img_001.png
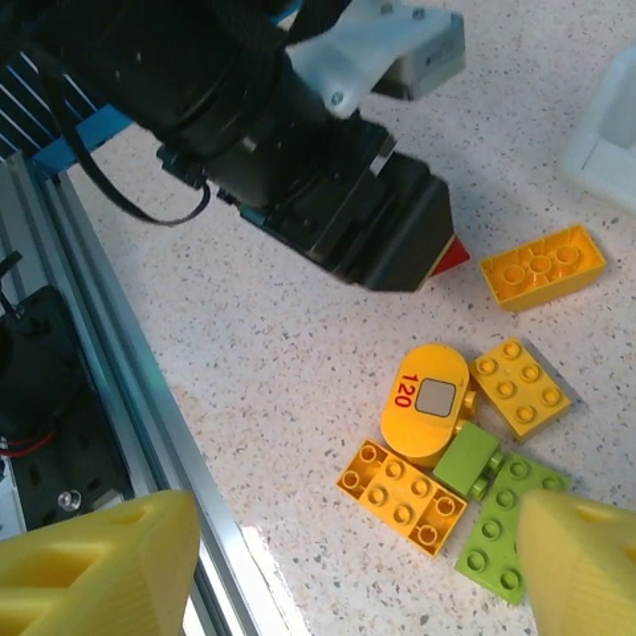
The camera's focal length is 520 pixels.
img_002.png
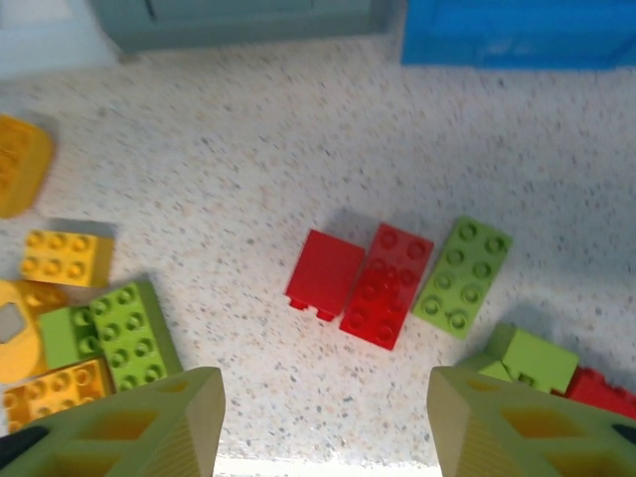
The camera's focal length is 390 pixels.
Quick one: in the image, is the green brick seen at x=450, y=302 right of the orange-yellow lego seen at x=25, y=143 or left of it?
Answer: right
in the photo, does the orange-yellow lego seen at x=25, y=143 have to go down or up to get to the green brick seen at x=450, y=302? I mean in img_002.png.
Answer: down
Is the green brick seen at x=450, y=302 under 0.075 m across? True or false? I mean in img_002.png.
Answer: true
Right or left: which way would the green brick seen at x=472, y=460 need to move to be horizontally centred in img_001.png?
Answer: left
